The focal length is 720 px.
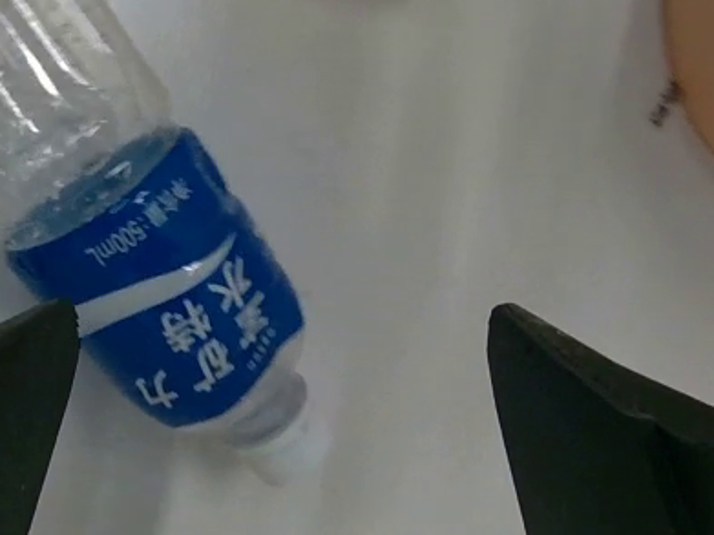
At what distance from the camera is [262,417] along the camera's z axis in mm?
213

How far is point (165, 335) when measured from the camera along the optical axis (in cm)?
18.4

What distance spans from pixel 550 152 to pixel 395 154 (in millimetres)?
88

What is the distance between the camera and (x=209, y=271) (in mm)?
188

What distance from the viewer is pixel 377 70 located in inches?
10.99

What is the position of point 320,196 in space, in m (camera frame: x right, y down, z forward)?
(-0.014, -0.027, 0.272)

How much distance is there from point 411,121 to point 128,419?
157mm

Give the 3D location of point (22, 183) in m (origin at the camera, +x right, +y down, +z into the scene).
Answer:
(-0.103, -0.026, 0.213)

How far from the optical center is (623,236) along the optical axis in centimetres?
37.0

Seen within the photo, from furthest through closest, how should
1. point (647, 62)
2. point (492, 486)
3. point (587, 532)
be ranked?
point (647, 62), point (492, 486), point (587, 532)

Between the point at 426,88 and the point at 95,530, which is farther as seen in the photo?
the point at 426,88

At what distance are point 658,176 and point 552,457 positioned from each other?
0.305 meters

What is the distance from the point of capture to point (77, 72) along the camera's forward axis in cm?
21.8

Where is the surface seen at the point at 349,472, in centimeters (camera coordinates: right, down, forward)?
(-0.4, 8.2, 29.4)

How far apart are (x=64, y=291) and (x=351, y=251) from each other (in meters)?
0.127

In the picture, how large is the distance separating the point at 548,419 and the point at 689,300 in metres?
0.329

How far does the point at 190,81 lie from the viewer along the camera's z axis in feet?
0.783

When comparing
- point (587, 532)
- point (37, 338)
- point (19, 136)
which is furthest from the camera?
point (19, 136)

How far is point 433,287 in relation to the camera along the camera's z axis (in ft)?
1.008

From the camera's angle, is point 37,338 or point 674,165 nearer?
point 37,338

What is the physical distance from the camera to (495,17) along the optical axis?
30.9cm

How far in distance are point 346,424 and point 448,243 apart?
0.087m

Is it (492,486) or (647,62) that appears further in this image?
(647,62)
